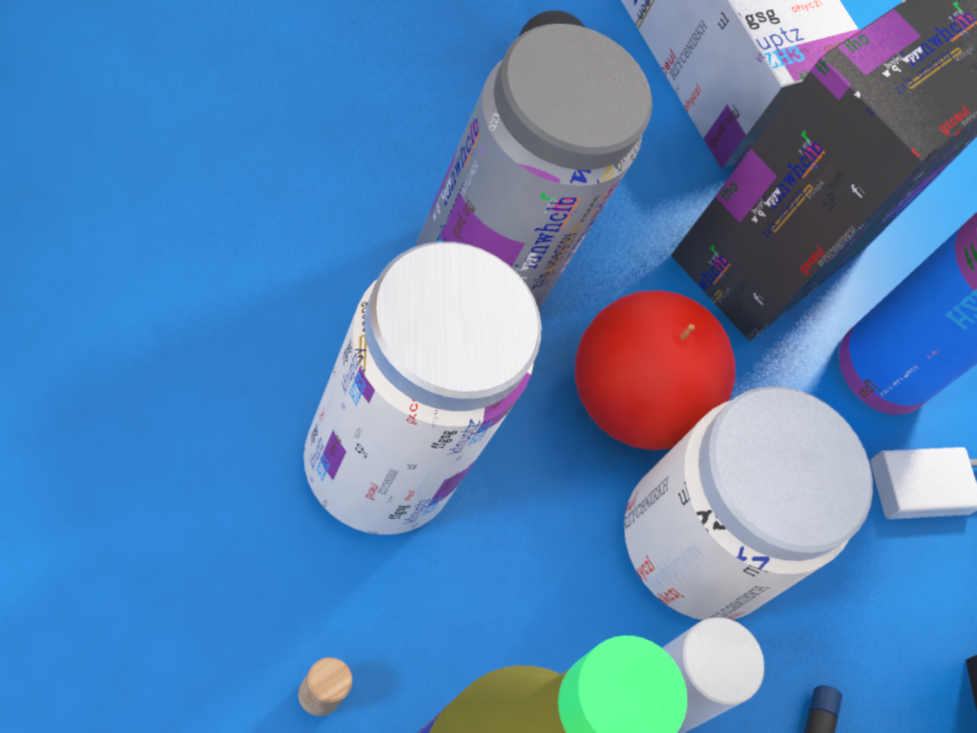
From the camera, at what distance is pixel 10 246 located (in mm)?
620

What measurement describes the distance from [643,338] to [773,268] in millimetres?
92

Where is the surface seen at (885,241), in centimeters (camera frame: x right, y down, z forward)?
(21.7, -6.8, 75.9)

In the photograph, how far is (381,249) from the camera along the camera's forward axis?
2.202 ft

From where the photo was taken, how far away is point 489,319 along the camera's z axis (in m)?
0.499

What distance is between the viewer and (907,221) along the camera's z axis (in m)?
0.770

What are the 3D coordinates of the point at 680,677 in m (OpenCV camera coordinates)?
(0.051, 0.082, 0.366)

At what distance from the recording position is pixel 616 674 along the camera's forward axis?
0.362 meters

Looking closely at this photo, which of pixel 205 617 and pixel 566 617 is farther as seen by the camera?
pixel 566 617

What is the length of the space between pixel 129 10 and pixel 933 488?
0.463m

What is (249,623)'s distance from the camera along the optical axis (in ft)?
1.889

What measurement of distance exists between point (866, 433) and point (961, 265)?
11.9 centimetres

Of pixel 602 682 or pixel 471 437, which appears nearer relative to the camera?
pixel 602 682

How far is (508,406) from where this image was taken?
20.00 inches

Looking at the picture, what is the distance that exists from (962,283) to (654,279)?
15.6 centimetres

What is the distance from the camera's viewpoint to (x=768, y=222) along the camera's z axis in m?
0.648

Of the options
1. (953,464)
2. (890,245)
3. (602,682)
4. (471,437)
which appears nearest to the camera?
(602,682)
